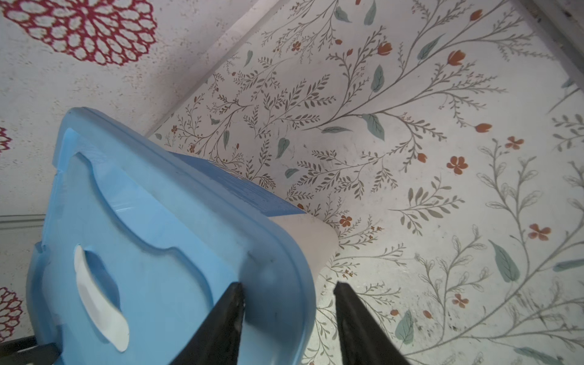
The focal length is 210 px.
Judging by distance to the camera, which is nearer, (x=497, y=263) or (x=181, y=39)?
(x=497, y=263)

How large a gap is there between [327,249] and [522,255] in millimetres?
172

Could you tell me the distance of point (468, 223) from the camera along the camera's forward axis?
0.668ft

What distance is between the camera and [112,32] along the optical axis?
313mm

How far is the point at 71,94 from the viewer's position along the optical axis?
0.372 m

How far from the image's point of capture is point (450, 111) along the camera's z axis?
214 mm

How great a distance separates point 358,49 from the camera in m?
0.262

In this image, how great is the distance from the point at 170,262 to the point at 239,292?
2.67 inches

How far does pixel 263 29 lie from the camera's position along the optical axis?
33.8 cm

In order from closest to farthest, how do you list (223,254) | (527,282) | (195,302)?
(223,254), (195,302), (527,282)

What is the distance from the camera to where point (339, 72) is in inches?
10.72

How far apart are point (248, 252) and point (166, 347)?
0.324 feet

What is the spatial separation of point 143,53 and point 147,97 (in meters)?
0.102

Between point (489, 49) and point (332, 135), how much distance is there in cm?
17.1

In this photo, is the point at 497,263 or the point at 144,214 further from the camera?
the point at 497,263

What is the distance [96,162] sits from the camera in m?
0.181

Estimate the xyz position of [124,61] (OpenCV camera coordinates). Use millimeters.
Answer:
(-299, -202, 357)

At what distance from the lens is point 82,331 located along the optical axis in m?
0.188

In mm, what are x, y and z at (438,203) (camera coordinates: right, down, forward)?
(152, 20, 215)

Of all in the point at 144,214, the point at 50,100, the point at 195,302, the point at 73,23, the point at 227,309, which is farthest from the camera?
the point at 50,100

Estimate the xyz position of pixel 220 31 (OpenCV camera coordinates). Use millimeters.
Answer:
(-133, -261, 371)

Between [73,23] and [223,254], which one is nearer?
[223,254]

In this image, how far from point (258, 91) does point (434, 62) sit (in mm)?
240
